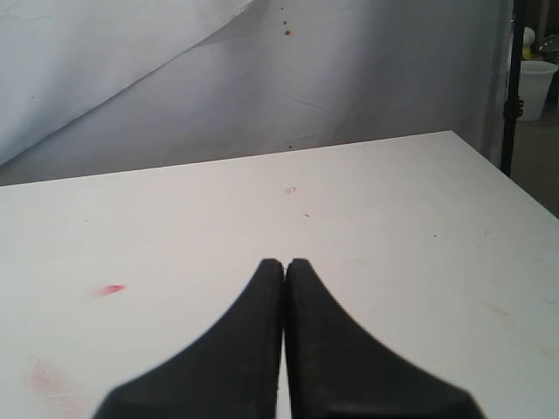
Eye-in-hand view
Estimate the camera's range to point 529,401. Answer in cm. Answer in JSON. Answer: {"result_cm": 29.4}
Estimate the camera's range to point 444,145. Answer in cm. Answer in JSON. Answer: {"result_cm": 66.0}
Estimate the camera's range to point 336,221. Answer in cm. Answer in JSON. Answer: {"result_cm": 50.8}
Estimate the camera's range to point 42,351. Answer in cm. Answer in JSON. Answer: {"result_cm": 37.8}
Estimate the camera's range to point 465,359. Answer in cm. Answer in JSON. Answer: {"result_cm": 32.9}
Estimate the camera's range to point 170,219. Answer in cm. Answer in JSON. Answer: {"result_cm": 55.0}
